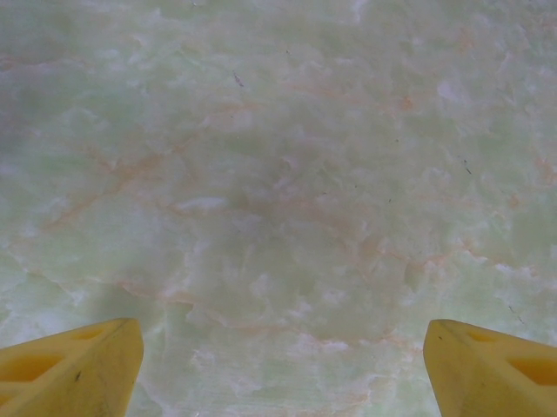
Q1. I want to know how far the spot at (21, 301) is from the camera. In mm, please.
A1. 178 millimetres, roughly.

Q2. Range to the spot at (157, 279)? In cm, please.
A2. Somewhere near 19.8 centimetres.

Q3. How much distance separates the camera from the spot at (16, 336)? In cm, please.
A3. Close to 17.5 centimetres.

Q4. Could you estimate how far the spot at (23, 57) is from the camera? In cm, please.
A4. About 19.8 centimetres from the camera.

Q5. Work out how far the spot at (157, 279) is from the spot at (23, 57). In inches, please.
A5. Approximately 6.0 inches.

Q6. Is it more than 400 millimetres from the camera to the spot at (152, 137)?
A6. No

